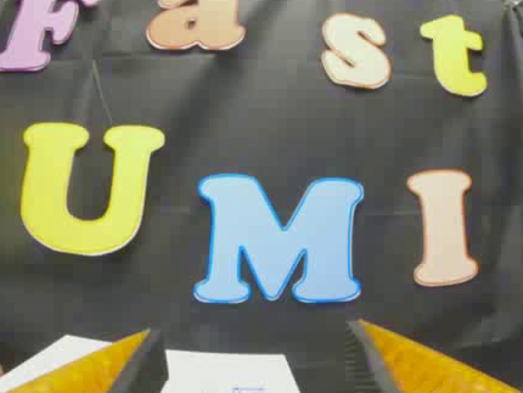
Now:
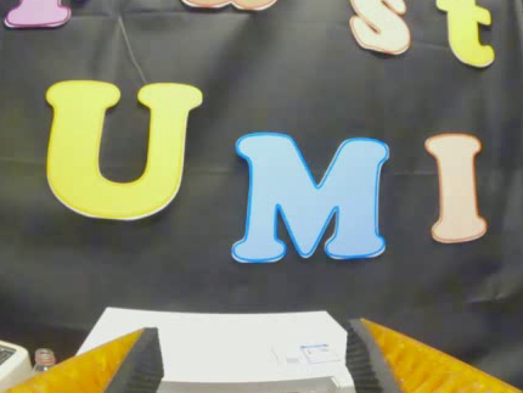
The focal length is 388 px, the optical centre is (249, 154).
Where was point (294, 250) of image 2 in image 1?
[260, 292]
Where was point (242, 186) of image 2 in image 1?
[205, 227]
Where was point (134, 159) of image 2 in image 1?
[99, 199]
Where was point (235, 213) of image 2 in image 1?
[197, 254]
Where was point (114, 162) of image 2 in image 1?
[81, 201]
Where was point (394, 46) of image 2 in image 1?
[371, 80]
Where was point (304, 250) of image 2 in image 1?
[270, 292]
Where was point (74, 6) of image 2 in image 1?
[54, 50]
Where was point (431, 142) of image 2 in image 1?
[413, 180]
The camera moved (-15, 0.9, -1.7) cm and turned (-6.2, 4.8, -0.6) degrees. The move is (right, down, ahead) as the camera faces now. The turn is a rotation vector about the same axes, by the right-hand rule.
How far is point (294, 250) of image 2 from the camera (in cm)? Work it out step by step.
Same point in image 1: (260, 292)
Lens distortion: too large to triangulate
Depth by eye ≈ 83.1 cm
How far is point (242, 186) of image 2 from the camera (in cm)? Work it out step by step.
Same point in image 1: (205, 227)
Lens distortion: too large to triangulate
Depth by eye ≈ 83.3 cm
